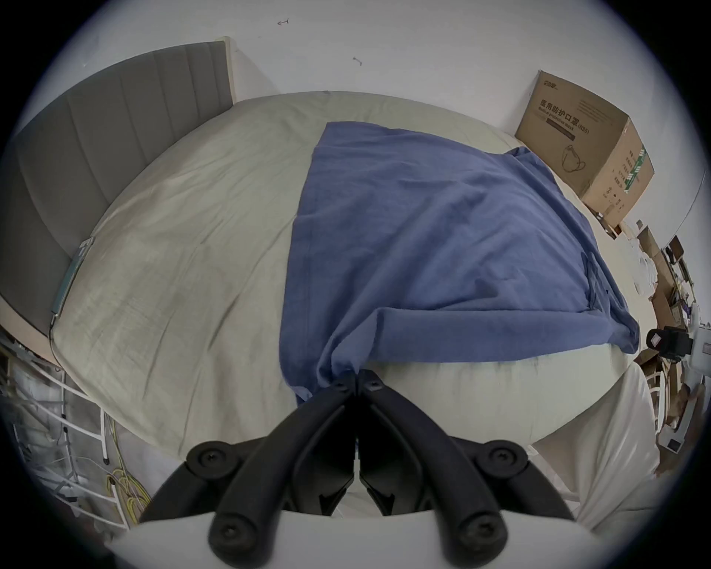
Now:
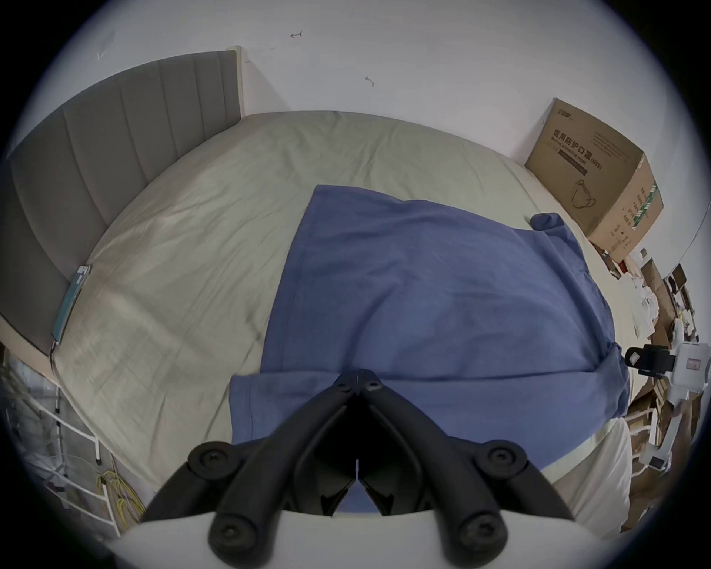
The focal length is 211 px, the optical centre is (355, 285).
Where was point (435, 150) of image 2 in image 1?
[425, 117]
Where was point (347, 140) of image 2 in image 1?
[341, 111]
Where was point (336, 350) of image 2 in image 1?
[352, 252]
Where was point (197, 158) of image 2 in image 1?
[196, 137]
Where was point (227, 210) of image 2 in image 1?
[234, 164]
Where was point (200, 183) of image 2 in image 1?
[203, 152]
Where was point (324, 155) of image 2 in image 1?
[321, 121]
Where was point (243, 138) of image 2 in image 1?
[239, 117]
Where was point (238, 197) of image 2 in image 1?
[243, 155]
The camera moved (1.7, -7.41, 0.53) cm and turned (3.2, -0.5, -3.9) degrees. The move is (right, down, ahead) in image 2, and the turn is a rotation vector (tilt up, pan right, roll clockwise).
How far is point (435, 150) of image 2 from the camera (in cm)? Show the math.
Match in image 1: (425, 117)
Lens distortion: too large to triangulate
Estimated depth ≈ 52.2 cm
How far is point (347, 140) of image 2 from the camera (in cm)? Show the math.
Match in image 1: (341, 111)
Lens distortion: too large to triangulate
Estimated depth ≈ 46.2 cm
